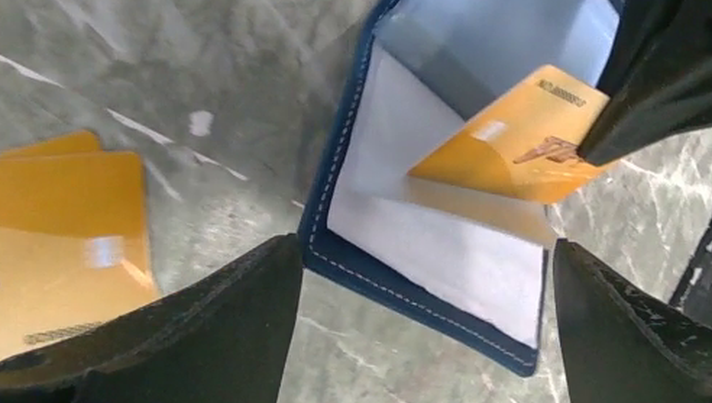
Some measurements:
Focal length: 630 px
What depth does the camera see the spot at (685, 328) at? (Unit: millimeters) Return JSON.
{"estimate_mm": 86}
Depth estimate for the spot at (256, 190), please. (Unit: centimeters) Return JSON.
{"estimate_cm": 19.7}
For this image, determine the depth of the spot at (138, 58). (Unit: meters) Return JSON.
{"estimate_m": 0.172}
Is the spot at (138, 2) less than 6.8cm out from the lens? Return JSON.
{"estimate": false}
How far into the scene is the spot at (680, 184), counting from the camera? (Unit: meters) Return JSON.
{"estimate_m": 0.292}
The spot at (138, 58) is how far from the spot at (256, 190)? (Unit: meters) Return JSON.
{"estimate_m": 0.050}
